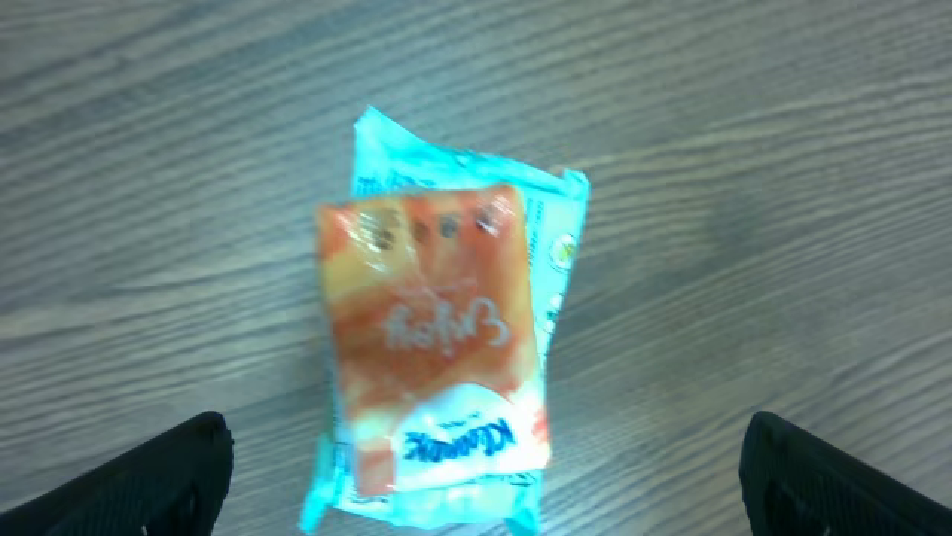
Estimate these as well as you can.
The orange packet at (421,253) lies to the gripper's left.
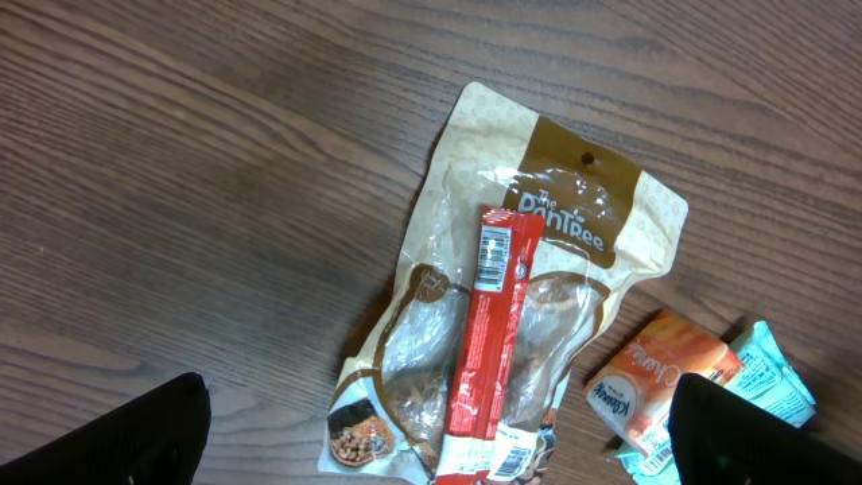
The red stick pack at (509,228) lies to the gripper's right.
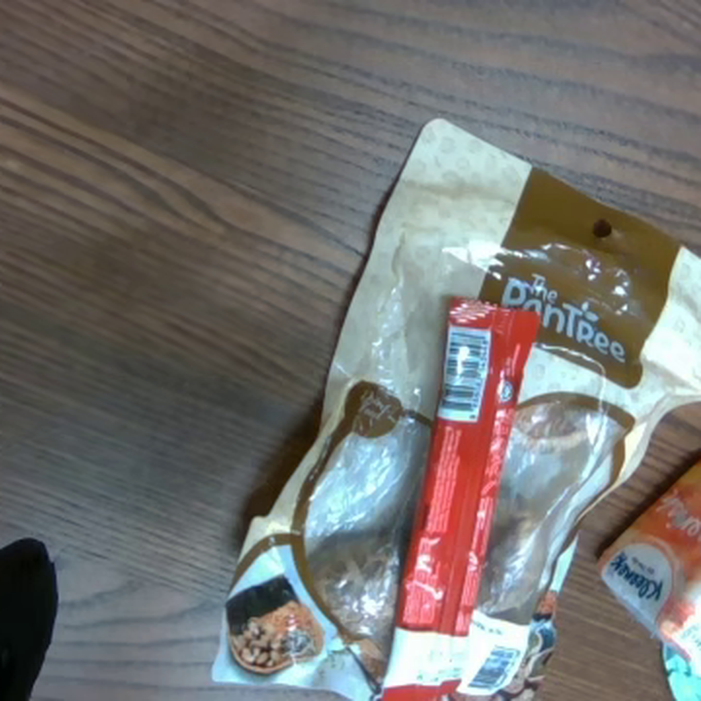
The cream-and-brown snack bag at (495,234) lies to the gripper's right.
